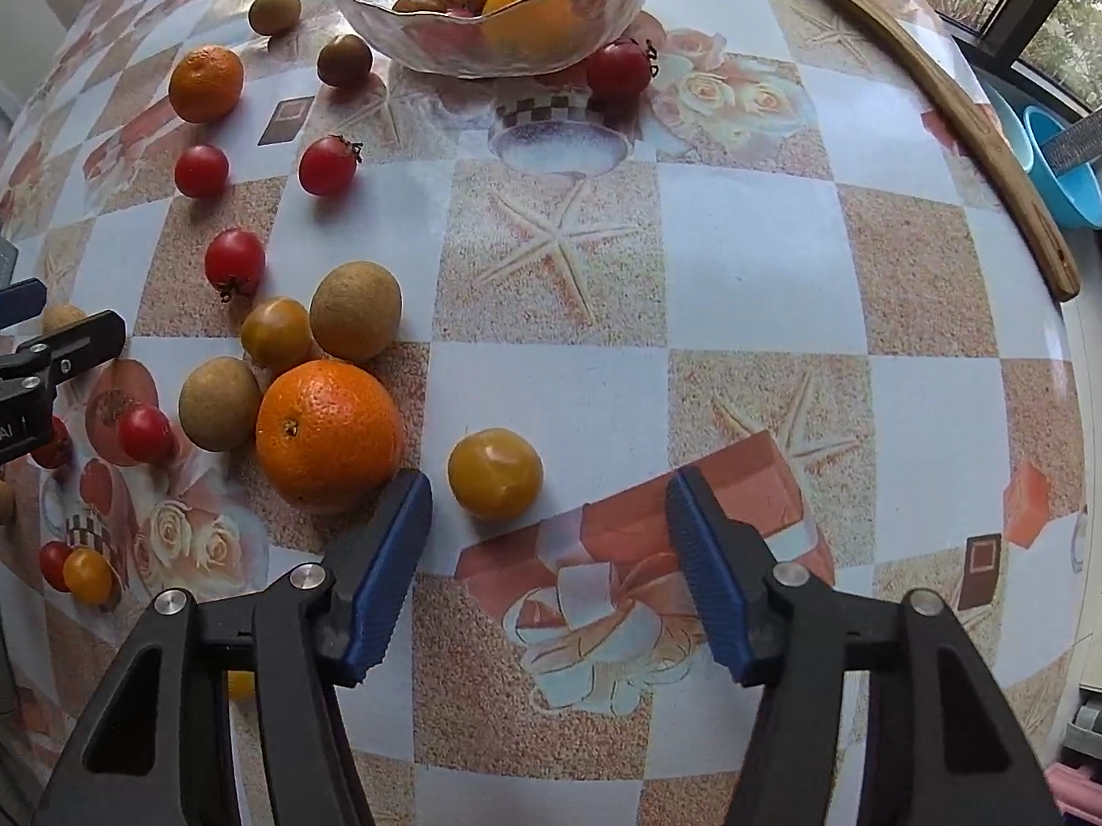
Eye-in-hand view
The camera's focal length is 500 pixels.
Question: Suppose the lens faces south horizontally: is the big orange located at (330, 423) more to the east or west of the image centre?
Answer: east

Question: Would cropping away the right half of the photo leave the big orange located at (330, 423) in it?
Answer: yes

